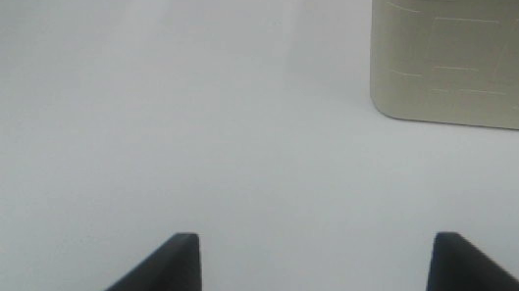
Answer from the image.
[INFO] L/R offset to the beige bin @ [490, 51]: Right by 6 inches
